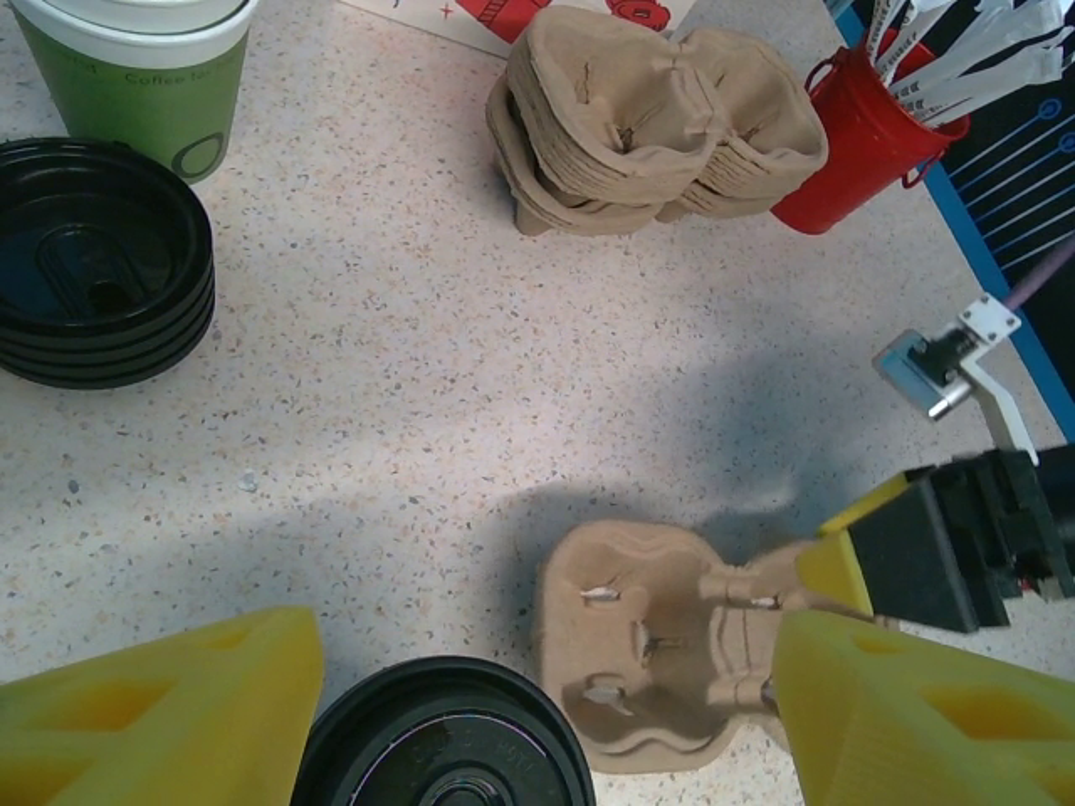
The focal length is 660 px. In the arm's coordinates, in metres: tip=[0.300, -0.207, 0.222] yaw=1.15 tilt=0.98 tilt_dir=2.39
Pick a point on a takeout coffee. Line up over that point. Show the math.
Takeout coffee: pixel (440, 746)
Spot straight below the gripper: (387, 668)
Gap right in the image ≈ 0.014 m
Gap up in the image ≈ -0.018 m
Image right, in the arm's axes = (cos(yaw), sin(yaw)) = (cos(1.15), sin(1.15)) = (0.408, 0.913)
Image up, in the arm's axes = (-sin(yaw), cos(yaw)) = (-0.913, 0.408)
Move = gap right * image right + gap up * image up = 0.014 * (0.408, 0.913) + (-0.018) * (-0.913, 0.408) = (0.022, 0.005) m
New position = tip + move = (0.300, -0.207) + (0.022, 0.005) = (0.322, -0.202) m
Length of the move = sqrt(0.022^2 + 0.005^2) = 0.023 m
Already lined up (within 0.02 m)? 0.023 >= 0.02, so no
